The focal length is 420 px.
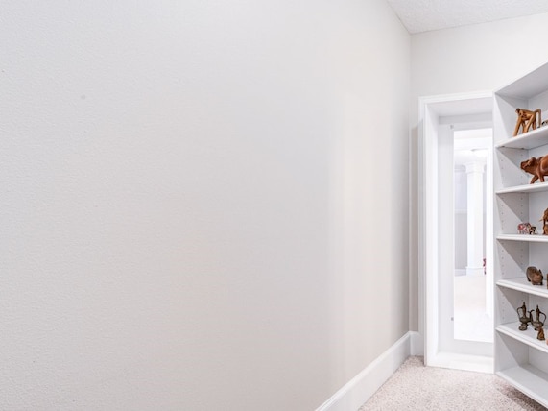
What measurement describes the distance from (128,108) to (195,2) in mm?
439

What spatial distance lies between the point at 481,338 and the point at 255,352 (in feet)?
7.88

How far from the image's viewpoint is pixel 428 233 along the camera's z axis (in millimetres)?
3191

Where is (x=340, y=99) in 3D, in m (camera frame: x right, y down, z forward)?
(0.35, -0.55, 2.20)

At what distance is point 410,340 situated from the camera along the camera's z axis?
3293 mm

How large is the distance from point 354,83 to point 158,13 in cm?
149

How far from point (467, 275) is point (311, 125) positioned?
2.15 meters

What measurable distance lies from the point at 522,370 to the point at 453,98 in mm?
1922

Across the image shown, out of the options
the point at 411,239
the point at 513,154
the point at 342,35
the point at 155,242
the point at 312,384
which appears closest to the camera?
the point at 155,242

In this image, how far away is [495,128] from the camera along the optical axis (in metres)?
2.63

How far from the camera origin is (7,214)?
2.63 feet

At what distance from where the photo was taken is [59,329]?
88cm

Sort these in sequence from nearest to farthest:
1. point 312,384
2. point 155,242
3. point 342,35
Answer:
point 155,242
point 312,384
point 342,35

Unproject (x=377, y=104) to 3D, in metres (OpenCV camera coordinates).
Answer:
(0.68, -0.66, 2.75)

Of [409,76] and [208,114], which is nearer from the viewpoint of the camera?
[208,114]

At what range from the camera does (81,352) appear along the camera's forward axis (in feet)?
3.04

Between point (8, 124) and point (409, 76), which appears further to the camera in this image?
point (409, 76)

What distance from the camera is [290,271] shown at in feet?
5.68

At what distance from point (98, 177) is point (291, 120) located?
96cm

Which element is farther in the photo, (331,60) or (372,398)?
(372,398)

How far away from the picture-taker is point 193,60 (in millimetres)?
1247

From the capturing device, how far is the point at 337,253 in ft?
7.00

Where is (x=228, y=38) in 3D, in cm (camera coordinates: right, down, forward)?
(-15, -55, 139)
